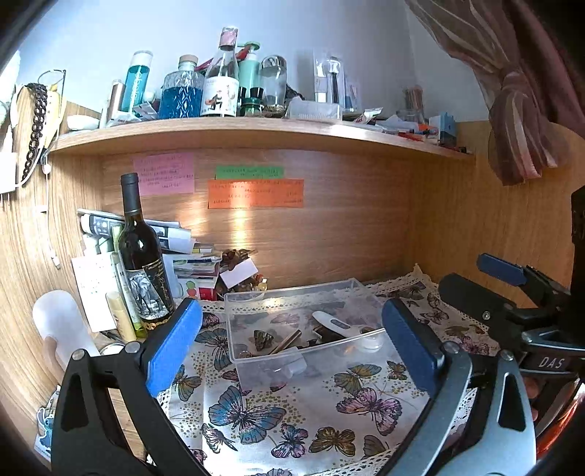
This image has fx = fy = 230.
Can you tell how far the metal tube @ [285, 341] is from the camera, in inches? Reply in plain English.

The distance between the lens and the metal tube @ [285, 341] is 13.5 in.

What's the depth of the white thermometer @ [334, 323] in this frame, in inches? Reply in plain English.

Measured from the camera, the white thermometer @ [334, 323] is 15.0 in away.

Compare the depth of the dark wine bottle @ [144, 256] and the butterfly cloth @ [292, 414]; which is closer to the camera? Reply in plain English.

Weighing the dark wine bottle @ [144, 256] against the butterfly cloth @ [292, 414] for camera distance, the nearer is the butterfly cloth.

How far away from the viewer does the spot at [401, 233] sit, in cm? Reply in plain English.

The spot at [401, 233] sits 59.2 cm from the camera.

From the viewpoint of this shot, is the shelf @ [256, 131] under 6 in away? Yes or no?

No.

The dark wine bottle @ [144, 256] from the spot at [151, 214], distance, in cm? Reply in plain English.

The vector from the dark wine bottle @ [144, 256] to the spot at [151, 214] has a length of 19.6 cm.

